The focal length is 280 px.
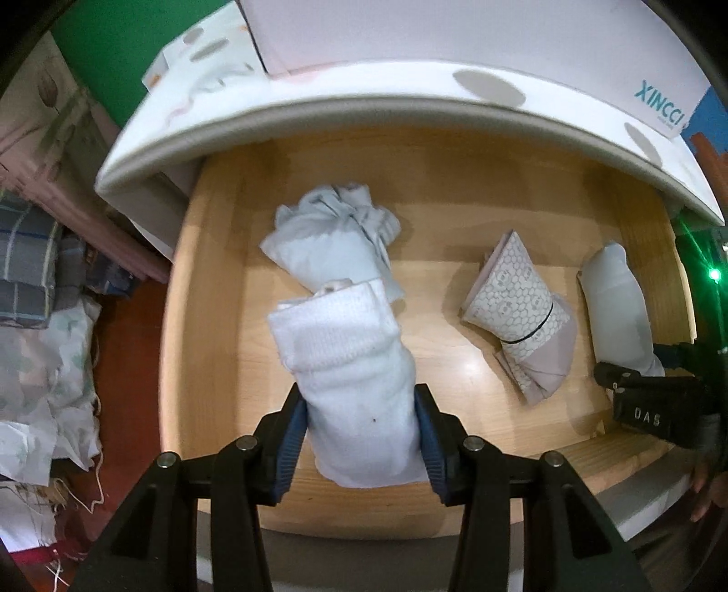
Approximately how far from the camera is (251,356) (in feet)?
0.66

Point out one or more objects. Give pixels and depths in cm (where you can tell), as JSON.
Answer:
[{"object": "white knitted roll", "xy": [351, 383], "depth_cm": 9.1}, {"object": "honeycomb-print roll", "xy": [519, 310]}, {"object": "wooden drawer", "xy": [437, 191], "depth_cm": 22.5}]

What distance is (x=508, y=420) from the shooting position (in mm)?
176

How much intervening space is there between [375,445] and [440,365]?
114 millimetres

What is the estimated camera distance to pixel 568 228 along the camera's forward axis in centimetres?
20.7

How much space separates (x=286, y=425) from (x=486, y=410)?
15.3 cm

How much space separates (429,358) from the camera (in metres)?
0.19

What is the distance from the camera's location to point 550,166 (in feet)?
0.73

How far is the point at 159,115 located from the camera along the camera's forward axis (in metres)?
0.09

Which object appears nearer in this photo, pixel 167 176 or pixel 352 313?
pixel 352 313

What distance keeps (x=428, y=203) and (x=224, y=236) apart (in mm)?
181

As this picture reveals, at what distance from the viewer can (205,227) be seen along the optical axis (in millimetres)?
190

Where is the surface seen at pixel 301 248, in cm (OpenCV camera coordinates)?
(-3.8, -4.2, 17.8)

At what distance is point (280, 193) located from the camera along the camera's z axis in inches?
9.33

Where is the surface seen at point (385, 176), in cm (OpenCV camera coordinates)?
(2.4, -12.4, 23.3)

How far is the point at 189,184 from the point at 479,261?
0.24m

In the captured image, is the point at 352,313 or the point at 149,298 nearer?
the point at 352,313

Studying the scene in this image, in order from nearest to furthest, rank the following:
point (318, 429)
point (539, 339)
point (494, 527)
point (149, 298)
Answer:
point (494, 527) < point (318, 429) < point (539, 339) < point (149, 298)
